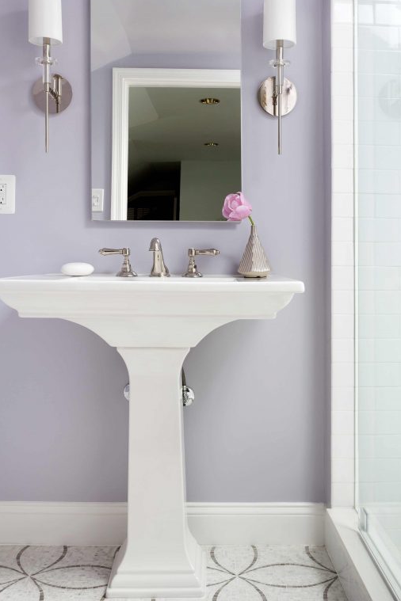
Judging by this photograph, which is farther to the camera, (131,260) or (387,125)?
(131,260)

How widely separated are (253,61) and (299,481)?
1.40 meters

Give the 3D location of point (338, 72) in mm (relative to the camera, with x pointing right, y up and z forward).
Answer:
(432, 714, 1834)

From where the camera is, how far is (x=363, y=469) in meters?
1.77

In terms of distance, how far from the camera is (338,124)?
183 centimetres

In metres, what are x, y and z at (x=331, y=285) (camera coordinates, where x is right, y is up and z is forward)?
(0.42, 0.05, 1.89)

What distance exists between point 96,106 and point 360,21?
0.87m

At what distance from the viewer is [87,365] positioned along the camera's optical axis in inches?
79.3

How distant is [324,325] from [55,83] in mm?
1183

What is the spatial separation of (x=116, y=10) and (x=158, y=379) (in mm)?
1195

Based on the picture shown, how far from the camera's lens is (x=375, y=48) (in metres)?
1.58

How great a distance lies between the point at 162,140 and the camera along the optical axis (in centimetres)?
192

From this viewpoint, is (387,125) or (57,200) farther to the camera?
(57,200)

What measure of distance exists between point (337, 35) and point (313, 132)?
31cm

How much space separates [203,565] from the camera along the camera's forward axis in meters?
1.79

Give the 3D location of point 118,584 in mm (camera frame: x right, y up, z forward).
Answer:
(-222, -772, 1678)

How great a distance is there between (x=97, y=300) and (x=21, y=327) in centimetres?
59

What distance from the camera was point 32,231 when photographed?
1.98 m

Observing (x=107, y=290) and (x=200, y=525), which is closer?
(x=107, y=290)

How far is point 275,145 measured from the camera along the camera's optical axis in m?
1.95

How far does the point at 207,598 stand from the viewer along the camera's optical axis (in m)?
1.66
